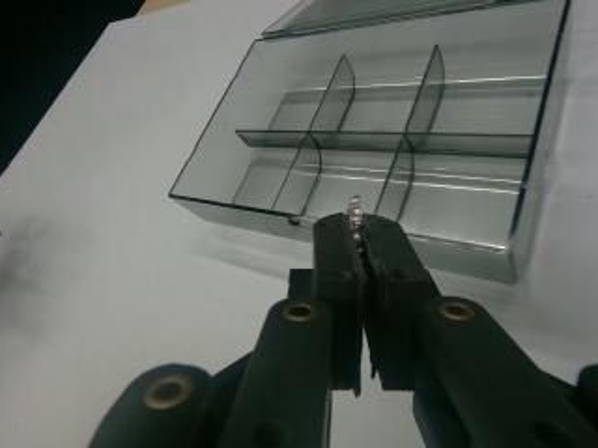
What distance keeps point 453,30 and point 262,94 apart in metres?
0.128

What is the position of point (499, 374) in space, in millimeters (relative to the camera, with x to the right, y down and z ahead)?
(28, 21, 54)

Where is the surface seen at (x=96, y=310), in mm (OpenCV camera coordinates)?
(-144, 62, 294)

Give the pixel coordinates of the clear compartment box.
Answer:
(535, 187)

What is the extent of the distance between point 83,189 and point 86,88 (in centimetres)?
18.4

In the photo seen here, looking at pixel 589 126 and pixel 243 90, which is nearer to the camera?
pixel 589 126

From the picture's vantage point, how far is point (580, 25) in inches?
7.98

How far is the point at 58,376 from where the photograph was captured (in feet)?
0.921

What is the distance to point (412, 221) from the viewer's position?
199 mm

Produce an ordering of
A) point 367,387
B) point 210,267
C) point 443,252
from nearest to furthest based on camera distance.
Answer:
point 443,252
point 367,387
point 210,267

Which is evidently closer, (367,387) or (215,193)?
(367,387)

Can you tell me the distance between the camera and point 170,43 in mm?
446

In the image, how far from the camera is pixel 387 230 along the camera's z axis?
0.097 meters

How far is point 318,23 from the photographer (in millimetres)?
242

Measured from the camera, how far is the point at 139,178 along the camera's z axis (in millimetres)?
348

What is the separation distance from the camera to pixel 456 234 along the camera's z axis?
0.606 feet

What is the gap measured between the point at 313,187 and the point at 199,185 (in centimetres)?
6.9

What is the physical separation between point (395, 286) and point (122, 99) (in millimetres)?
442
